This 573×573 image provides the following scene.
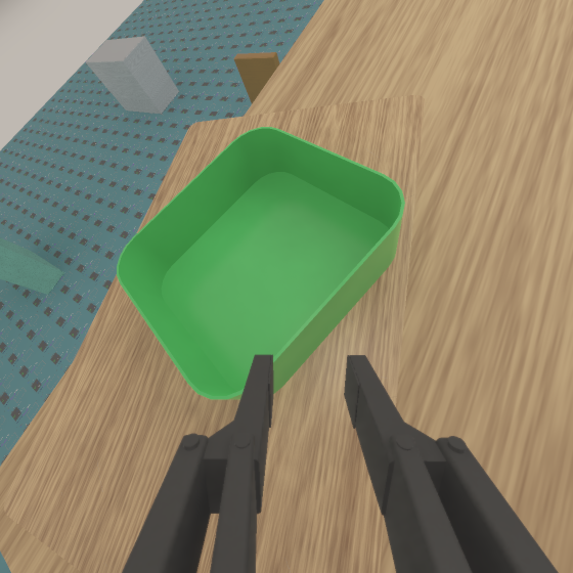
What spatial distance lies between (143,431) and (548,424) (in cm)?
33.0

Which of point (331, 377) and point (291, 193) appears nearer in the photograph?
point (331, 377)

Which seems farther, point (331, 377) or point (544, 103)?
point (544, 103)

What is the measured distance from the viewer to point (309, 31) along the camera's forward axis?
451 millimetres

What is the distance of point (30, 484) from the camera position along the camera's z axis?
0.266 meters

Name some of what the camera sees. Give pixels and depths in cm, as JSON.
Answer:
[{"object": "bin", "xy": [260, 258], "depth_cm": 29.0}]

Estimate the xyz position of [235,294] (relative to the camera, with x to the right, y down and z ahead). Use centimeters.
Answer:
(-5.5, 0.8, 28.1)

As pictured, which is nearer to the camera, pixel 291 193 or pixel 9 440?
pixel 291 193

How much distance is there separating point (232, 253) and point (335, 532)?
0.264 m

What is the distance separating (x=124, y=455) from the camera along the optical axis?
25.0cm

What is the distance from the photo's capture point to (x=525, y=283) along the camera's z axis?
8.29 inches

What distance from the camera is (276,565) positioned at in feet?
0.611

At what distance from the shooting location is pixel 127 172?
209.6cm

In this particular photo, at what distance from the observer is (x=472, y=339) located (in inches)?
8.12

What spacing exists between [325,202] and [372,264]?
4.72 inches

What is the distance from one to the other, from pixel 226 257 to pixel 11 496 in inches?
13.01

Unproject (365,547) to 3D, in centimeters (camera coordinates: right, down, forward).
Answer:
(5.4, 17.8, 17.7)

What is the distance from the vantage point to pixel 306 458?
0.677ft
